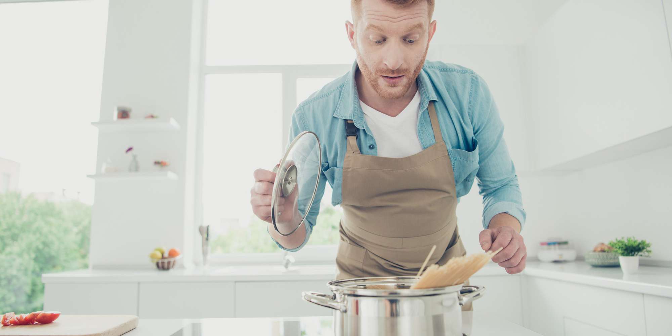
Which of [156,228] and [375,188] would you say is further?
[156,228]

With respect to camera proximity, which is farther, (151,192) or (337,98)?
(151,192)

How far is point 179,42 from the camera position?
3295mm

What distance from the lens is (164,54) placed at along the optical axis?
3.28 metres

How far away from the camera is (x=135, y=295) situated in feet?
8.41

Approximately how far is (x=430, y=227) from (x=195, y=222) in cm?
249

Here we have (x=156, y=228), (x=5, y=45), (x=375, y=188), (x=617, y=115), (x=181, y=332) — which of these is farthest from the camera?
(x=5, y=45)

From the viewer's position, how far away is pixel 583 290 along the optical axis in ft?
6.79

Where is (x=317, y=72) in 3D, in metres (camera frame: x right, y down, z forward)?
(-0.14, -0.75, 3.47)

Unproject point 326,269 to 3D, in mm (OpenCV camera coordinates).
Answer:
(-61, 647, 2828)

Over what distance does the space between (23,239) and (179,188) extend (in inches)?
76.7

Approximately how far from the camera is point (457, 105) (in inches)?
51.5

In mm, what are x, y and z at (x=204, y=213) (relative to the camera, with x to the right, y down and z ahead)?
(-1002, 347, 3385)

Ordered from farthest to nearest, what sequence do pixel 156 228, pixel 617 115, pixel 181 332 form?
pixel 156 228
pixel 617 115
pixel 181 332

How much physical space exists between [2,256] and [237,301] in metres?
2.69

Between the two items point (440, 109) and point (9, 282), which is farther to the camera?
point (9, 282)

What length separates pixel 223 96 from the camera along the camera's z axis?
3.50 metres

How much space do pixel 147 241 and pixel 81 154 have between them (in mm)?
1080

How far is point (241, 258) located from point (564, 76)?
245 centimetres

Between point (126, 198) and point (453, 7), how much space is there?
2766 millimetres

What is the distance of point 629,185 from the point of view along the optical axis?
2543 millimetres

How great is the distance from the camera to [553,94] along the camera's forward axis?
2699 millimetres

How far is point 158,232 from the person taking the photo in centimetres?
311
